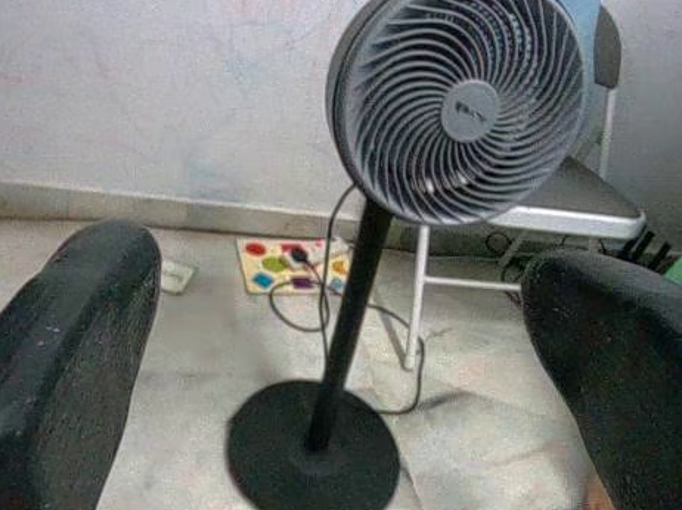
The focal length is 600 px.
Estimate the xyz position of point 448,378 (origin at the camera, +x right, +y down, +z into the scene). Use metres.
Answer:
(0.208, 0.241, 1.211)

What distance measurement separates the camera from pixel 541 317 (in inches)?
4.00

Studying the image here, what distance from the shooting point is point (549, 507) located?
102.9 cm

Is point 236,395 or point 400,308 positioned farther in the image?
point 400,308

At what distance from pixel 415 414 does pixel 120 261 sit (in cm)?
108.5

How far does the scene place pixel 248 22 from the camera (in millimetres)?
1191

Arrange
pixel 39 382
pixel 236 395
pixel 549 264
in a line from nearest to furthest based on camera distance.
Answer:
1. pixel 39 382
2. pixel 549 264
3. pixel 236 395

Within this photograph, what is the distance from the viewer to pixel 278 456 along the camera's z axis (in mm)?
961

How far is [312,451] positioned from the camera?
979 mm

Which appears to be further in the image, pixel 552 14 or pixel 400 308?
pixel 400 308

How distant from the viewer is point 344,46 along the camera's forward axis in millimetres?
584

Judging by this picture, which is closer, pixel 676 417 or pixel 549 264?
pixel 676 417

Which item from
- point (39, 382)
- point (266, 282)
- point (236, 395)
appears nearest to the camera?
point (39, 382)

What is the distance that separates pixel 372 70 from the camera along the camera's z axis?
548 mm

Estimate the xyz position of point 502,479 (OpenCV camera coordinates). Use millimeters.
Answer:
(271, 379, 1050)

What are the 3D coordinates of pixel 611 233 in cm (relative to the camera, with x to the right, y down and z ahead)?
(49.0, -4.0, 111.7)

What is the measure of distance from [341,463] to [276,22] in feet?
2.780

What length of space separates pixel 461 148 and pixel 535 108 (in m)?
0.087

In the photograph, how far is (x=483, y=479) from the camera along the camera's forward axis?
104.1 cm

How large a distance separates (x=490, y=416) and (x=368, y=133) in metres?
0.757

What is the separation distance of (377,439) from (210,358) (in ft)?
1.092

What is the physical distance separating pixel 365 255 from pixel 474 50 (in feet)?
1.001

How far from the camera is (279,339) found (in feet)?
3.900
